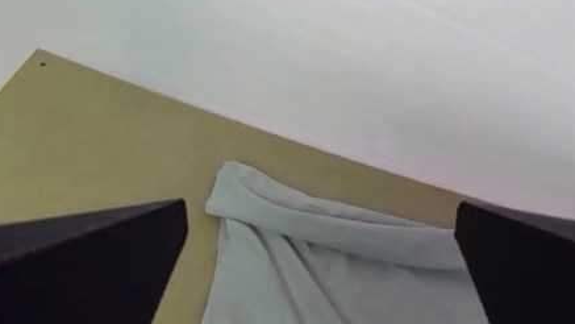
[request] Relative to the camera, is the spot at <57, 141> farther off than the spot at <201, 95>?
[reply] No.
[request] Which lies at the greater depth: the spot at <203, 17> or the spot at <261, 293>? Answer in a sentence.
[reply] When the spot at <203, 17> and the spot at <261, 293> are compared by camera distance, the farther is the spot at <203, 17>.
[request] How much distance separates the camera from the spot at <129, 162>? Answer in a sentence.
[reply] Looking through the camera, the spot at <129, 162> is about 471 mm away.
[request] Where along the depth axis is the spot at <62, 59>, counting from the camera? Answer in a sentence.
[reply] From where the picture was taken, the spot at <62, 59> is about 530 mm away.
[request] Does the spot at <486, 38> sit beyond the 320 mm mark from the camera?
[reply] Yes.
